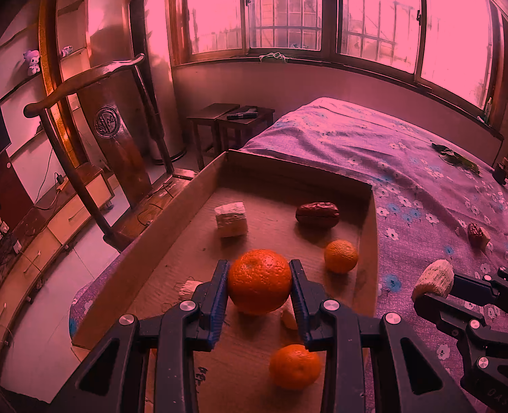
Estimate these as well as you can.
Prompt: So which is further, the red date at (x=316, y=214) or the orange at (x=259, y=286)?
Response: The red date

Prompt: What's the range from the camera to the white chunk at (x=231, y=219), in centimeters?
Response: Roughly 19.9 centimetres

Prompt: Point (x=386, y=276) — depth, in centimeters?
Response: Roughly 18.5 centimetres

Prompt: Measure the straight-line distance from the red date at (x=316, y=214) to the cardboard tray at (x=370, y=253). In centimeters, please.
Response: Roughly 7.1 centimetres

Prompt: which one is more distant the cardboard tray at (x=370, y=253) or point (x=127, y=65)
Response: Point (x=127, y=65)

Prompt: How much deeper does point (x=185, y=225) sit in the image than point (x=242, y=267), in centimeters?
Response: Roughly 12.7 centimetres

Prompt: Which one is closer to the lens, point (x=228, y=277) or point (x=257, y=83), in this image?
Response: Point (x=228, y=277)

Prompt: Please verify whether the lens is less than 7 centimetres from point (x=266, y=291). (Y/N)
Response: N

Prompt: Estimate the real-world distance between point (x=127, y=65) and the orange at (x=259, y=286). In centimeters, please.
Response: Roughly 78.4 centimetres

